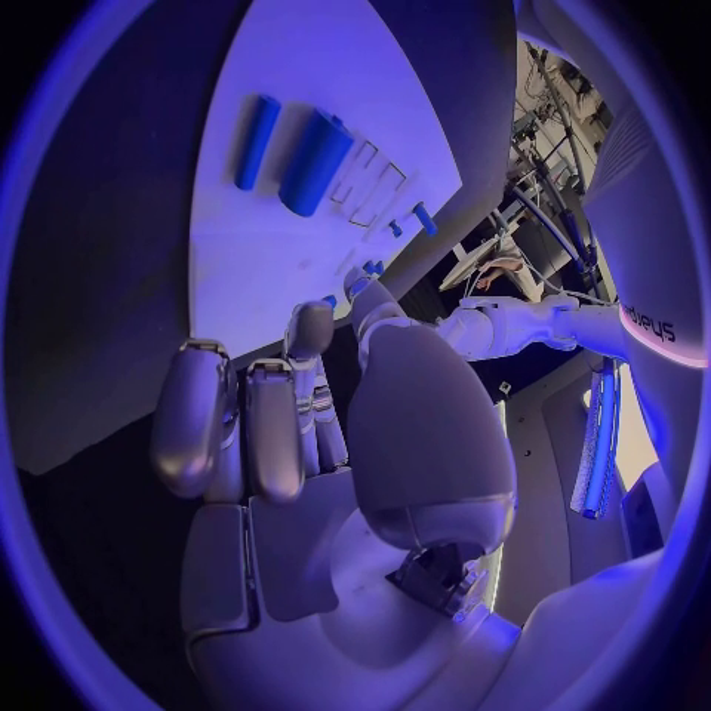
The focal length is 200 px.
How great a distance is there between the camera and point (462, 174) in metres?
0.256

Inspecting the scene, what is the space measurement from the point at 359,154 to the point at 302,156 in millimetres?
56

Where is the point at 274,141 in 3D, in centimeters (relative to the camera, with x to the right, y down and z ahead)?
(-5.0, -11.4, 9.8)

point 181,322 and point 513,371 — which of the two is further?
point 513,371

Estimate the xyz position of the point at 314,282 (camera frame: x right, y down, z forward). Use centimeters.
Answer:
(-5.4, -9.1, 29.6)

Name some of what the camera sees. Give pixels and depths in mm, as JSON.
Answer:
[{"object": "block", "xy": [319, 162], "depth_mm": 105}]

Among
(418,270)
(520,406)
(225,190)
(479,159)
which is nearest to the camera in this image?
(225,190)

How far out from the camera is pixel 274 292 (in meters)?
0.248

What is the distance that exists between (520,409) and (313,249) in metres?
3.318

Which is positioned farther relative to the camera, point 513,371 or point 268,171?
point 513,371

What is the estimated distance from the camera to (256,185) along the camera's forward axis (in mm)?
118

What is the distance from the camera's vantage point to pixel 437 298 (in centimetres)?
261.4

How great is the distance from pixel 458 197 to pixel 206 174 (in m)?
0.429

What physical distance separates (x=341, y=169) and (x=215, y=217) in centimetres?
10.4

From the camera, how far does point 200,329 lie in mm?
200

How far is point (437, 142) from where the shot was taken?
170mm

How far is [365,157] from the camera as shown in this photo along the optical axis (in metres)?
0.138

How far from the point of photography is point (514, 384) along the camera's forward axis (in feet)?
8.423
